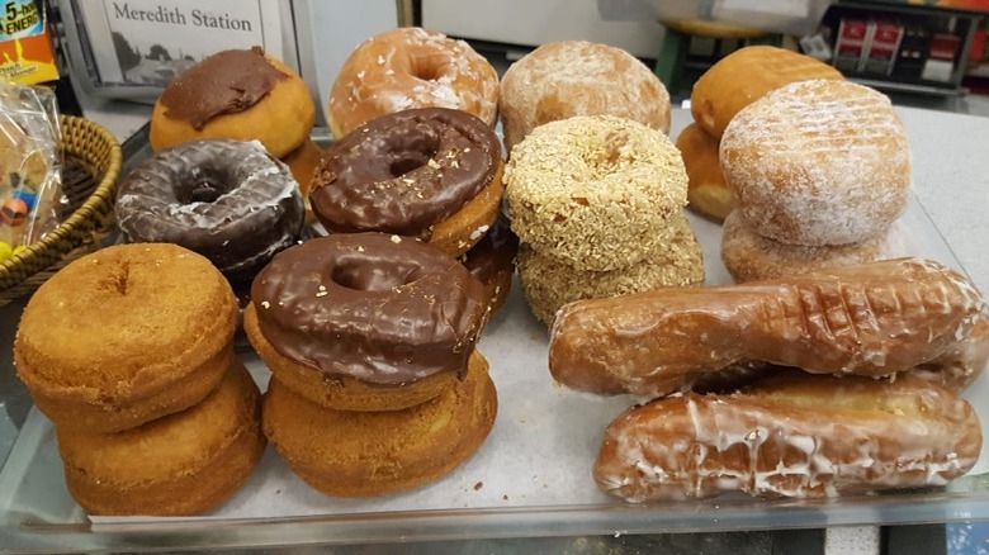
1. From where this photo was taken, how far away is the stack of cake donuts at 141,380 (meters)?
about 0.463 meters
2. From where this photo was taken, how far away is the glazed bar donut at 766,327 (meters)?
about 0.479 meters
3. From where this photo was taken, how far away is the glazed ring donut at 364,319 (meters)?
about 0.459 meters
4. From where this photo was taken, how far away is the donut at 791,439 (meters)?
about 0.477 meters
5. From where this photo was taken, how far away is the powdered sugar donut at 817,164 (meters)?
about 0.530 meters
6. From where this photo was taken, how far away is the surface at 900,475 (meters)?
about 0.481 meters
